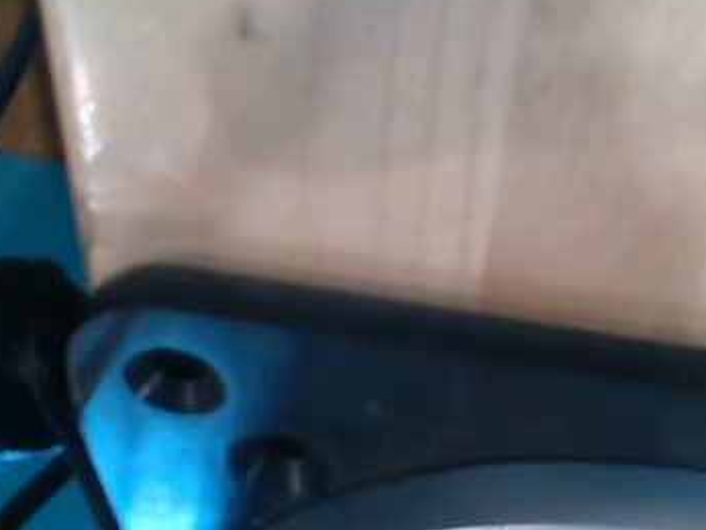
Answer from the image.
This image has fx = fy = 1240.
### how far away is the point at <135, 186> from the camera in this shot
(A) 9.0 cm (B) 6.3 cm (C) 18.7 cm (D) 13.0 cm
D

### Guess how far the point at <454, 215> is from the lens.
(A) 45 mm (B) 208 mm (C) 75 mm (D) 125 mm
D

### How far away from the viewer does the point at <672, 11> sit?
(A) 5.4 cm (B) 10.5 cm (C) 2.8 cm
B

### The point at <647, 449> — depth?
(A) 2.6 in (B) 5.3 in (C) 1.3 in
B

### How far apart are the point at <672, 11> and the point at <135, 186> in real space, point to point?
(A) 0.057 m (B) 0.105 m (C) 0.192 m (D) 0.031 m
A

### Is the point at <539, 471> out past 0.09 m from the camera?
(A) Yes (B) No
A

